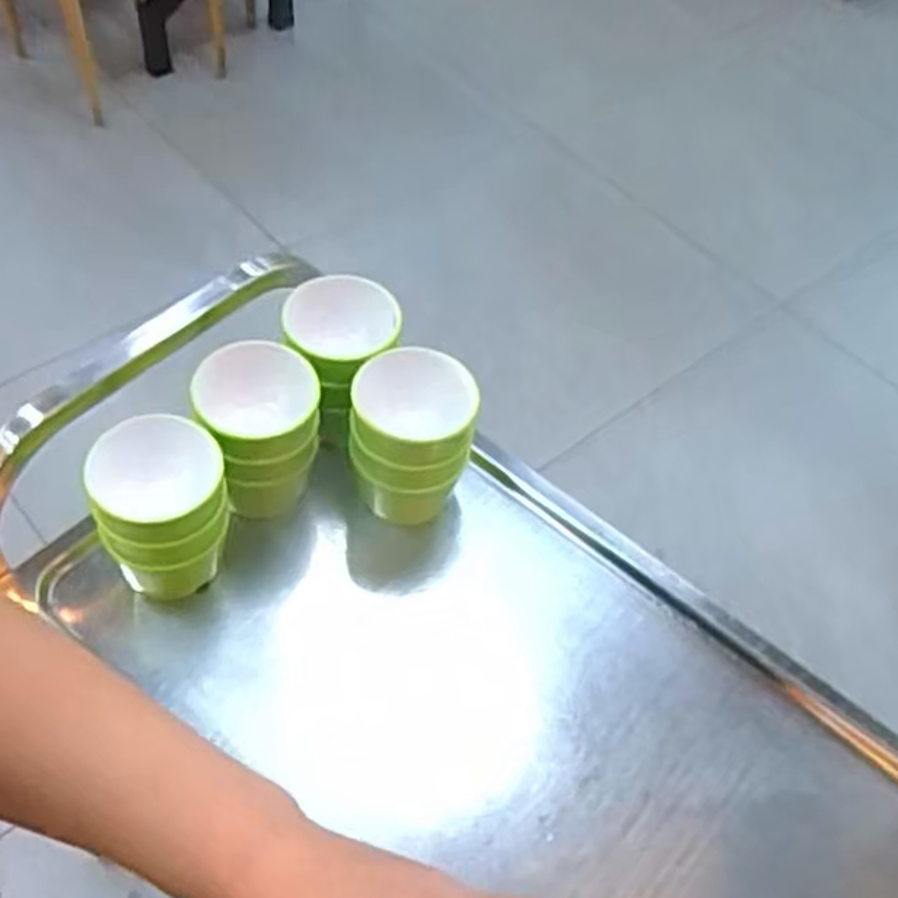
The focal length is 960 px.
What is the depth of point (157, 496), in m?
0.790
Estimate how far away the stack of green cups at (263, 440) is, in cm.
89.1
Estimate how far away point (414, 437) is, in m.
0.833
